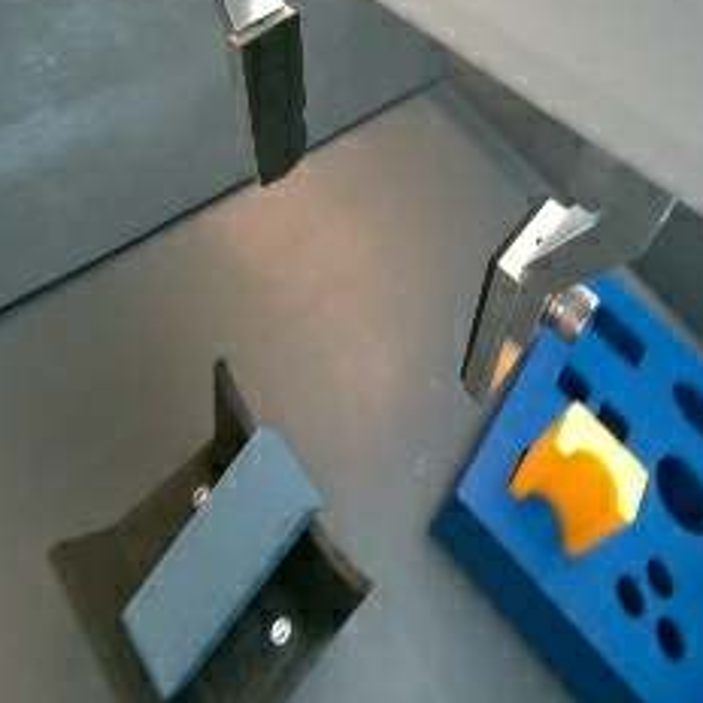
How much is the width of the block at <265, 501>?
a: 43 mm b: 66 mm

a

